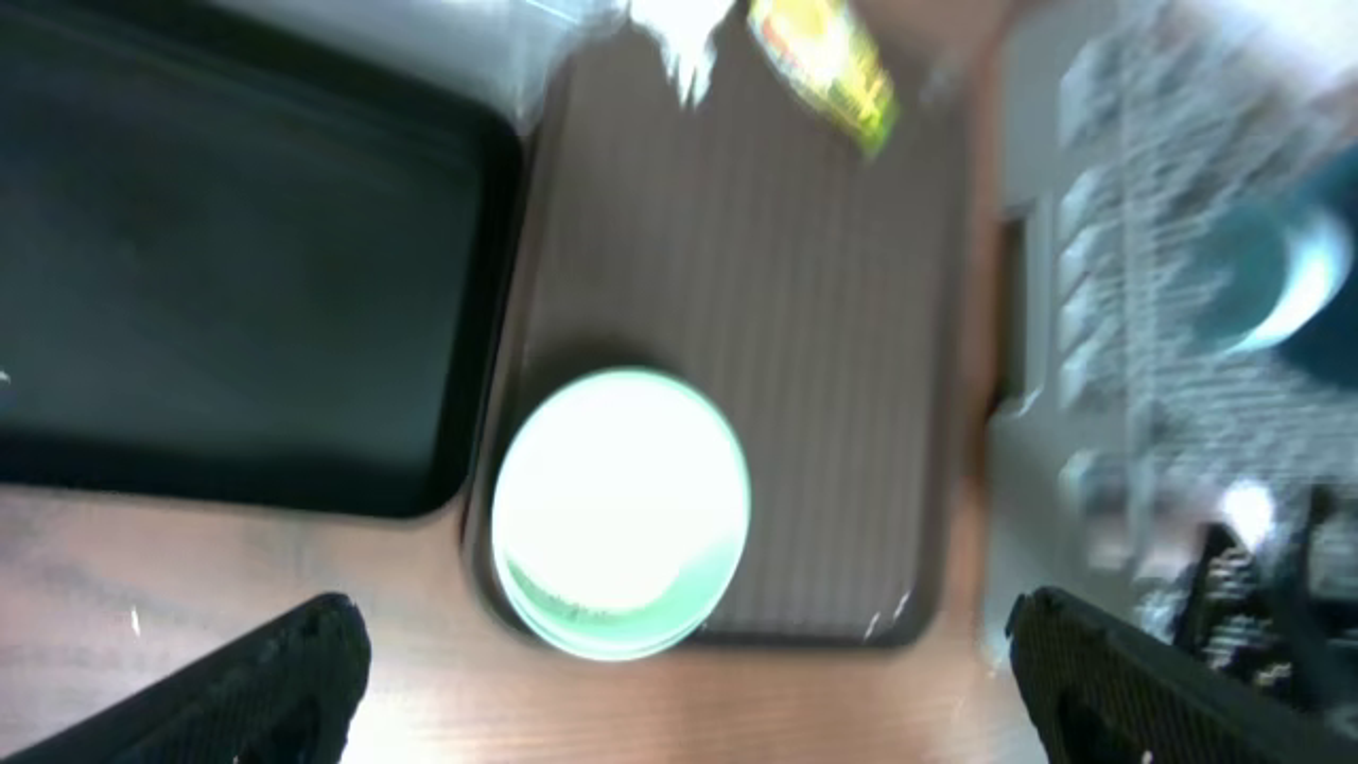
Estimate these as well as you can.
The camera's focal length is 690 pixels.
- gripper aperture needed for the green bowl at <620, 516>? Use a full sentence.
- The width of the green bowl at <620, 516> is 12 cm.
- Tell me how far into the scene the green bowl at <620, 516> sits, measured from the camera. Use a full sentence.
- The green bowl at <620, 516> is at a depth of 34 cm.
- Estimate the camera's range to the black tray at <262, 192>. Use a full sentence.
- The camera is separated from the black tray at <262, 192> by 29 cm.
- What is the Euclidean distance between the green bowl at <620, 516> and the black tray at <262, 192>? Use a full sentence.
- Going straight from the green bowl at <620, 516> to the black tray at <262, 192> covers 21 cm.
